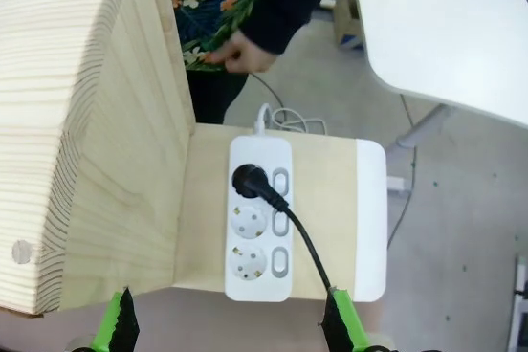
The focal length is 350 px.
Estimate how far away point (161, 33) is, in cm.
21.7
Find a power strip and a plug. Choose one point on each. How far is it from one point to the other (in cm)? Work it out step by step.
Power strip: pixel (259, 232), depth ≈ 35.4 cm
Plug: pixel (249, 178), depth ≈ 35.5 cm
Difference across the image ≈ 5.7 cm
Depth difference = 35.5 − 35.4 = 0.1 cm
Total distance = √(difference across the image² + depth difference²) = √(5.7² + 0.1²) = 5.7 cm
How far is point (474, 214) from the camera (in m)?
1.332
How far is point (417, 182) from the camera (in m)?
1.360
